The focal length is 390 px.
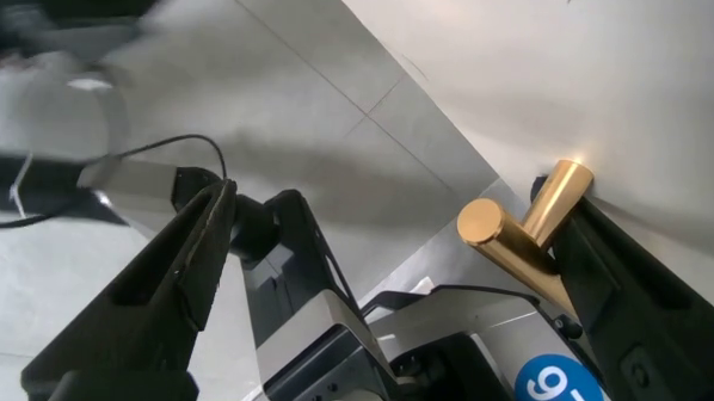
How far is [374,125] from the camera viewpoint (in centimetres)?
67.7

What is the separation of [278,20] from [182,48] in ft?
0.432

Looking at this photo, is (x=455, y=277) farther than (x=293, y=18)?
Yes

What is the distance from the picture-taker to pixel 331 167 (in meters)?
0.711

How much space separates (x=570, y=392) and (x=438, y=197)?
453 mm

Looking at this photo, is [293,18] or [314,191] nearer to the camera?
[293,18]

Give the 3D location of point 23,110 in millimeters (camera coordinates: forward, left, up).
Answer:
(505, 437, 118)

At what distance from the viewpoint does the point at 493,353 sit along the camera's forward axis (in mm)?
507

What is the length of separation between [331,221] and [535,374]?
1.503 ft

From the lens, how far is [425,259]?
2.981 ft

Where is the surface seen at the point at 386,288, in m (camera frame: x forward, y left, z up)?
(0.954, -0.072, -0.215)

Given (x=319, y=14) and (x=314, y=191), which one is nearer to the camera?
(x=319, y=14)

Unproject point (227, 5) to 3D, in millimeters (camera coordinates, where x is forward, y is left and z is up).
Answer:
(493, 165, 249)

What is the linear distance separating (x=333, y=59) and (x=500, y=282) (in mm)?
522

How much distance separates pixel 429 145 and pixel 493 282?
0.990ft

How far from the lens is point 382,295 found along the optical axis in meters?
0.720

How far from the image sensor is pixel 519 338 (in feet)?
1.614

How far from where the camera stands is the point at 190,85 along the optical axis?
0.540m

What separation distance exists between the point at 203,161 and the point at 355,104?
0.861ft

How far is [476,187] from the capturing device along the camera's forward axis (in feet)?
2.748

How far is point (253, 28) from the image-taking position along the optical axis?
0.521 meters
